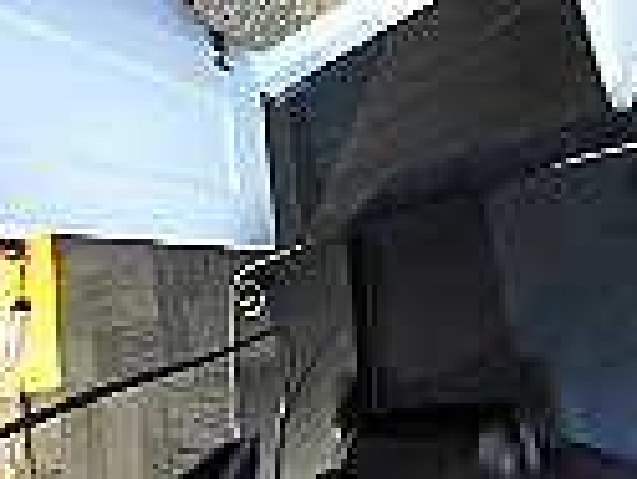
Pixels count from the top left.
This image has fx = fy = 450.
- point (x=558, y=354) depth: 422 millimeters
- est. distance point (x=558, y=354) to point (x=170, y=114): 700 millimeters
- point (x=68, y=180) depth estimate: 628 millimeters
